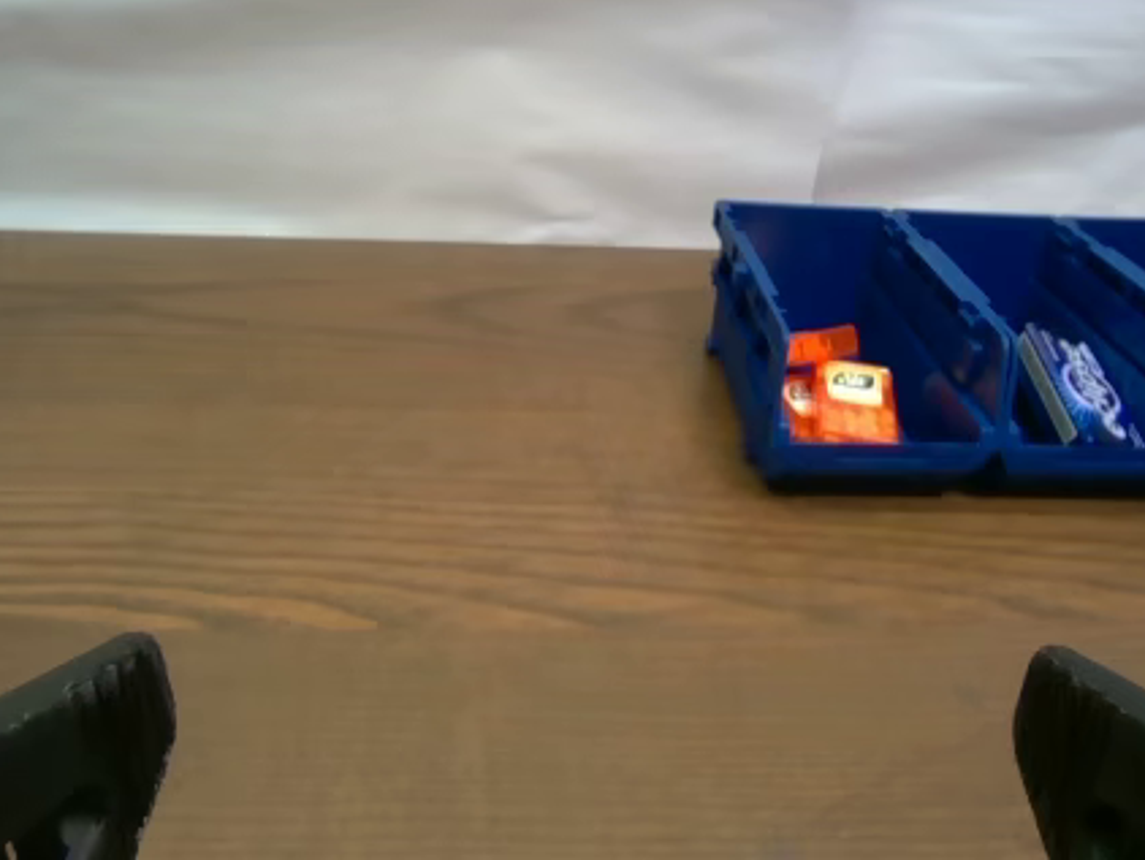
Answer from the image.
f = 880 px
8.4cm: is the orange box near column 856, row 389 wider than that? (Y/N)
N
